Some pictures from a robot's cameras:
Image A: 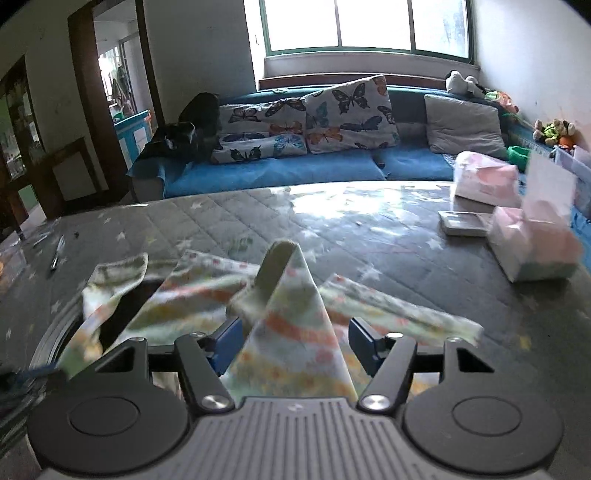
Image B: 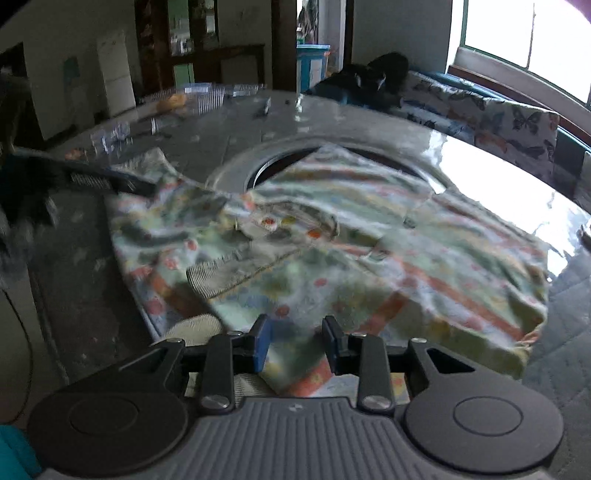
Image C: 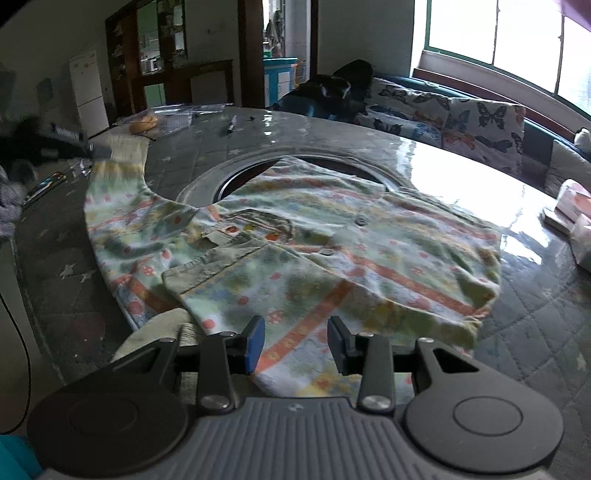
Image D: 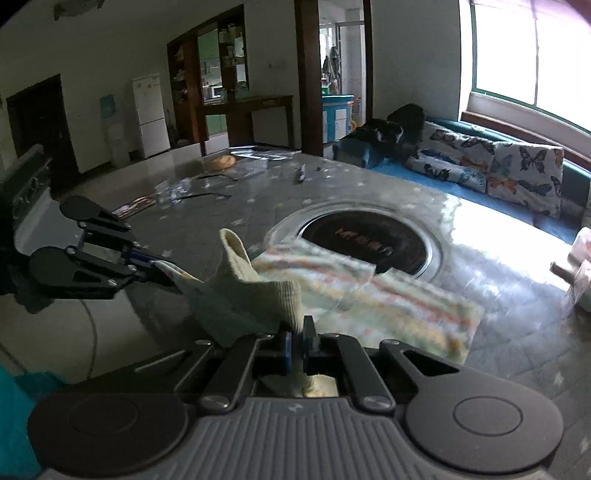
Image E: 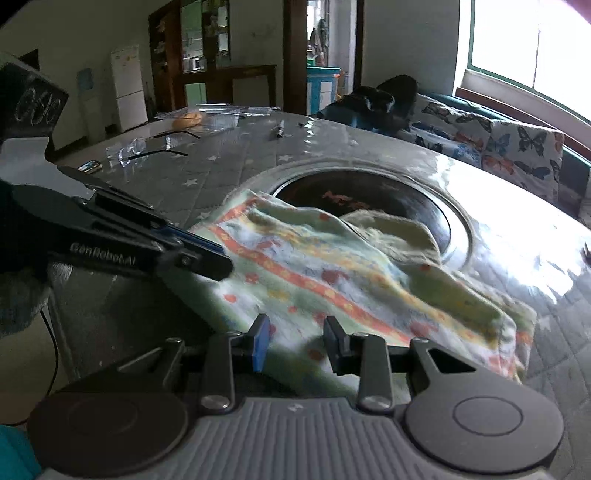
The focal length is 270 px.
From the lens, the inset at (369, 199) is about 34.9 cm away.
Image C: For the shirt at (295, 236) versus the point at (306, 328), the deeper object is the shirt at (295, 236).
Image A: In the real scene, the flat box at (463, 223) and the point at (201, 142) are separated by 159.4 cm, point to point.
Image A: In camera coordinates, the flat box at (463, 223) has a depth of 31.4 cm.
